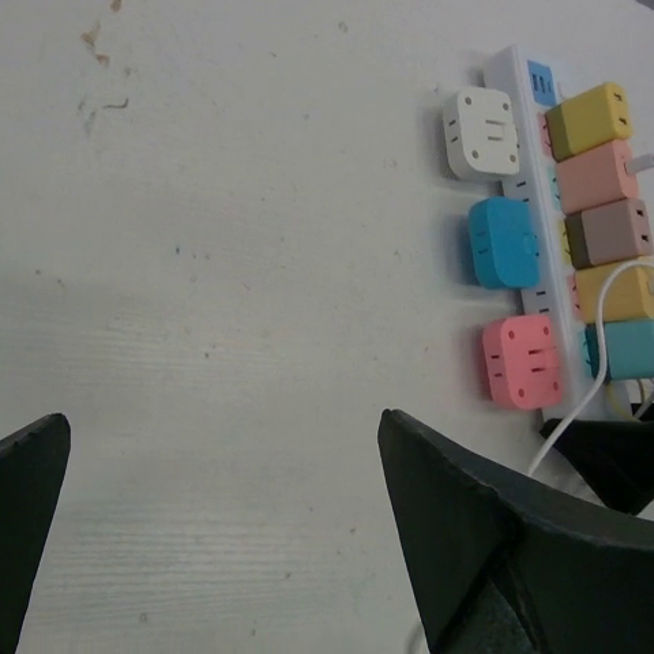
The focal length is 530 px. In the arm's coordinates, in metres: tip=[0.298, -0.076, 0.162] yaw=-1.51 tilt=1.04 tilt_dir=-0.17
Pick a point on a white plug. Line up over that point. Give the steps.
White plug: at (481, 132)
Spot straight below the gripper: (131, 416)
Gap right in the picture ≈ 0.248 m
Gap up in the picture ≈ 0.209 m
Picture right, in the arm's axes = (cos(yaw), sin(yaw)) = (cos(-1.51), sin(-1.51)) = (0.061, -0.998)
Picture up, in the arm's axes = (-sin(yaw), cos(yaw)) = (0.998, 0.061)
Move = gap right × picture right + gap up × picture up = 0.248 × (0.061, -0.998) + 0.209 × (0.998, 0.061) = (0.224, -0.235) m
Goal = tip + move = (0.298, -0.076) + (0.224, -0.235) = (0.522, -0.311) m
Length of the move = √(0.224² + (-0.235)²) = 0.325 m
Already lined up (within 0.02 m)? 0.325 ≥ 0.02, so no
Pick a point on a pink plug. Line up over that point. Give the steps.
Pink plug: at (521, 363)
Spot straight below the gripper: (131, 416)
Gap right in the picture ≈ 0.268 m
Gap up in the picture ≈ 0.037 m
Picture right, in the arm's axes = (cos(yaw), sin(yaw)) = (cos(-1.51), sin(-1.51)) = (0.061, -0.998)
Picture up, in the arm's axes = (-sin(yaw), cos(yaw)) = (0.998, 0.061)
Move = gap right × picture right + gap up × picture up = 0.268 × (0.061, -0.998) + 0.037 × (0.998, 0.061) = (0.053, -0.265) m
Goal = tip + move = (0.298, -0.076) + (0.053, -0.265) = (0.351, -0.341) m
Length of the move = √(0.053² + (-0.265)²) = 0.270 m
Already lined up (within 0.02 m)? 0.270 ≥ 0.02, so no
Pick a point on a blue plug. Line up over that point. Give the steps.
Blue plug: at (504, 243)
Spot straight below the gripper: (131, 416)
Gap right in the picture ≈ 0.253 m
Gap up in the picture ≈ 0.121 m
Picture right, in the arm's axes = (cos(yaw), sin(yaw)) = (cos(-1.51), sin(-1.51)) = (0.061, -0.998)
Picture up, in the arm's axes = (-sin(yaw), cos(yaw)) = (0.998, 0.061)
Move = gap right × picture right + gap up × picture up = 0.253 × (0.061, -0.998) + 0.121 × (0.998, 0.061) = (0.136, -0.245) m
Goal = tip + move = (0.298, -0.076) + (0.136, -0.245) = (0.434, -0.321) m
Length of the move = √(0.136² + (-0.245)²) = 0.280 m
Already lined up (within 0.02 m)? 0.280 ≥ 0.02, so no
